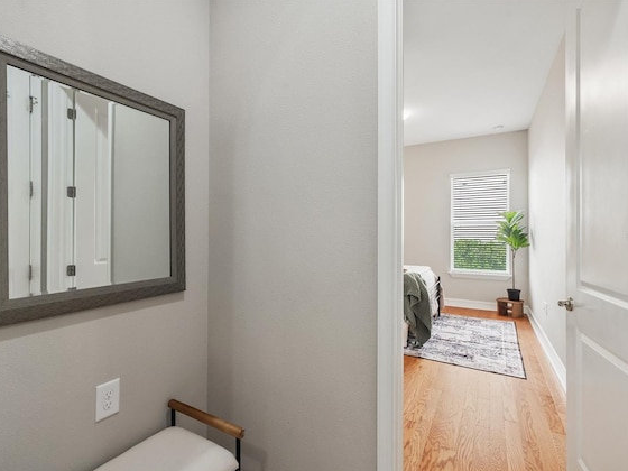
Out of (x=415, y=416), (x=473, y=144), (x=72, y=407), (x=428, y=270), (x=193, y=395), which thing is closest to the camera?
(x=72, y=407)

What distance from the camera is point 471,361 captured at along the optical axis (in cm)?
310

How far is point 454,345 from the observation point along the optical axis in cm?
352

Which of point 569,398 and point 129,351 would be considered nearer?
point 129,351

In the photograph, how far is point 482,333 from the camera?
3.94m

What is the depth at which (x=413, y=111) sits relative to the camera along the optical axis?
4160 millimetres

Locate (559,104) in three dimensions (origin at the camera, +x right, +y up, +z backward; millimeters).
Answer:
(2157, 1150, -2952)

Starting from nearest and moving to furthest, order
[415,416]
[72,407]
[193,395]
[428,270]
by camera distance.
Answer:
[72,407]
[193,395]
[415,416]
[428,270]

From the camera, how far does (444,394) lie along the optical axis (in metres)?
2.48

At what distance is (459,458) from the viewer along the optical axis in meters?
1.80

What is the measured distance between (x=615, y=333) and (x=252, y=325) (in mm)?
1292

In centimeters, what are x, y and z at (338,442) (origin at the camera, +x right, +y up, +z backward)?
(9, -74, -119)

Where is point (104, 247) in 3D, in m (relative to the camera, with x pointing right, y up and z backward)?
(-0.71, -0.04, -1.10)

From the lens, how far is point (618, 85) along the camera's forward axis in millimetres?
1119

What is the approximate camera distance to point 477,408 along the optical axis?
2287 mm

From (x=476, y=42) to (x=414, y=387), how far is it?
279 centimetres

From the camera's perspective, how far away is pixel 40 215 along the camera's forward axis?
3.04ft

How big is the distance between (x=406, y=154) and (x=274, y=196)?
509 cm

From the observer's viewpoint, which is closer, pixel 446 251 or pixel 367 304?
pixel 367 304

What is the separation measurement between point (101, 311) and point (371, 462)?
41.2 inches

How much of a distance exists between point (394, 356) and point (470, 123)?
4.50 meters

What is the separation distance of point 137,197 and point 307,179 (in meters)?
0.63

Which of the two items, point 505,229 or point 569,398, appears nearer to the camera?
point 569,398
